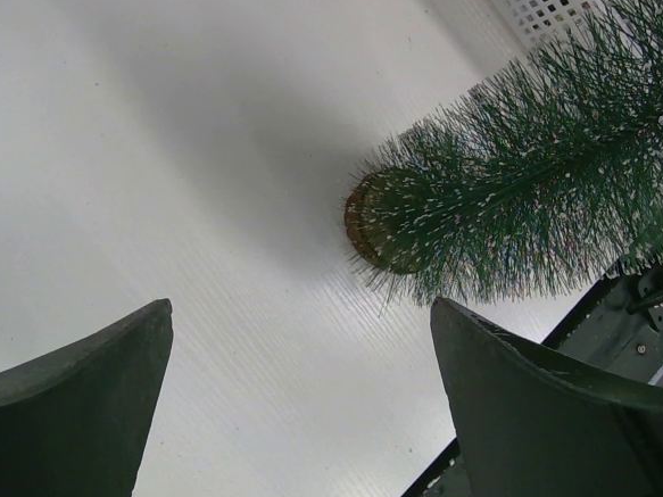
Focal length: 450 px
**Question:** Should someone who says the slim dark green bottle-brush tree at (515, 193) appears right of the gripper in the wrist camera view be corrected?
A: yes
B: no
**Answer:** B

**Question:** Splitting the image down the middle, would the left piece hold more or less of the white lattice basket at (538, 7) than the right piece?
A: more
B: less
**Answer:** B

